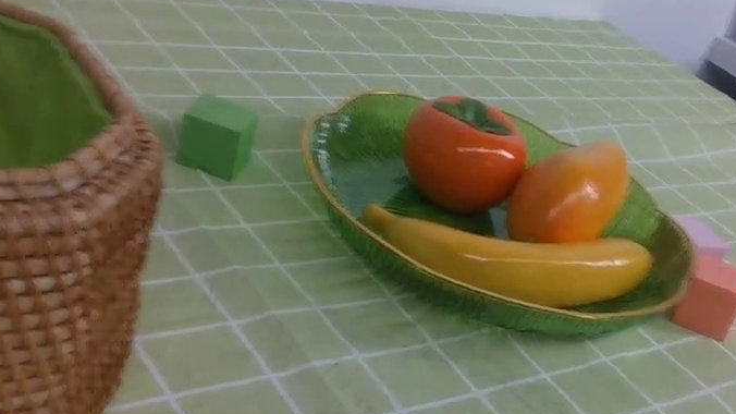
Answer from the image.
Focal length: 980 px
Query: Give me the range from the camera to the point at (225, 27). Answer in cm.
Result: In this image, the depth of the point at (225, 27) is roughly 75.4 centimeters.
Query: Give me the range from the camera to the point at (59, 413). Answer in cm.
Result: In this image, the depth of the point at (59, 413) is roughly 34.3 centimeters.
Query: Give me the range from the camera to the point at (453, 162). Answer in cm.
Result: In this image, the depth of the point at (453, 162) is roughly 56.7 centimeters.
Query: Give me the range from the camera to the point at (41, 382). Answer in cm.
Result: In this image, the depth of the point at (41, 382) is roughly 33.4 centimeters.
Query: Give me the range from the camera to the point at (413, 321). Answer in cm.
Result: In this image, the depth of the point at (413, 321) is roughly 48.5 centimeters.
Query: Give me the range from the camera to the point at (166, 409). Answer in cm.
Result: In this image, the depth of the point at (166, 409) is roughly 39.1 centimeters.
